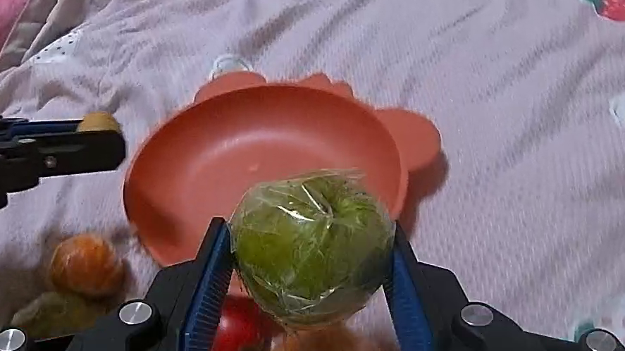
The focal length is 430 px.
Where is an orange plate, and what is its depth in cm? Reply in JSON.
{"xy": [245, 132], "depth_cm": 26.4}
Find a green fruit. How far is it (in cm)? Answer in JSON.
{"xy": [311, 240], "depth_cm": 10.2}
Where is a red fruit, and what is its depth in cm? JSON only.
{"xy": [245, 330], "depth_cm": 16.8}
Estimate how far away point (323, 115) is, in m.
0.250
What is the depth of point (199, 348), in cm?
7.7
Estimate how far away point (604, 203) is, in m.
0.168
